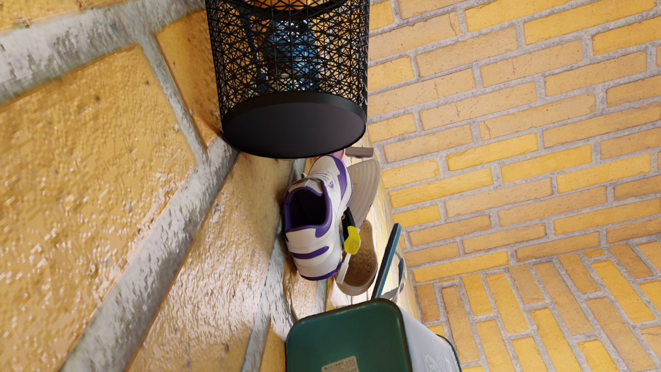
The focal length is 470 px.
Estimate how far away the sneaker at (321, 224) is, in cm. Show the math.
Edges: (327, 155), (308, 280)
True span across the view ~ 19.6 cm
Span in pixels = sqrt((327 - 308)**2 + (280 - 155)**2) = 126 px
Distance from the camera = focal length * true span / span in pixels = 470 * 19.6 / 126 = 73.1 cm
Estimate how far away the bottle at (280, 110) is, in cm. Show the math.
Edges: (281, 61), (280, 158)
True span across the view ~ 15.4 cm
Span in pixels = sqrt((281 - 280)**2 + (158 - 61)**2) = 97 px
Distance from the camera = focal length * true span / span in pixels = 470 * 15.4 / 97 = 74.6 cm
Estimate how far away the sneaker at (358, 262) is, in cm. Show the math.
Edges: (370, 223), (343, 293)
True span across the view ~ 16.0 cm
Span in pixels = sqrt((370 - 343)**2 + (293 - 223)**2) = 75 px
Distance from the camera = focal length * true span / span in pixels = 470 * 16.0 / 75 = 100.3 cm
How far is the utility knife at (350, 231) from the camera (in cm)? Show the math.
Edges: (348, 208), (352, 254)
True span across the view ~ 7.9 cm
Span in pixels = sqrt((352 - 348)**2 + (254 - 208)**2) = 46 px
Distance from the camera = focal length * true span / span in pixels = 470 * 7.9 / 46 = 80.7 cm
